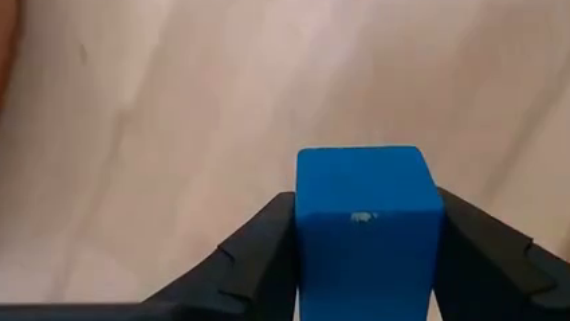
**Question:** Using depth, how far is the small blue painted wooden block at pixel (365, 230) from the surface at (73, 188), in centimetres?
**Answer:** 23.2

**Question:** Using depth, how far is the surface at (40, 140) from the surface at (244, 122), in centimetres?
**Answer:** 12.6

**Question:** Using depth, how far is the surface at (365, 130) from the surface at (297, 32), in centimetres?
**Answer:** 6.1

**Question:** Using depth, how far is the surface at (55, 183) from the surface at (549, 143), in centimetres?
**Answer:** 27.4

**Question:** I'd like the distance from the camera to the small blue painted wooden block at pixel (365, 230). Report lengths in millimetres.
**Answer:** 83

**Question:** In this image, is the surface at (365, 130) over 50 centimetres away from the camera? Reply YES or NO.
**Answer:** NO

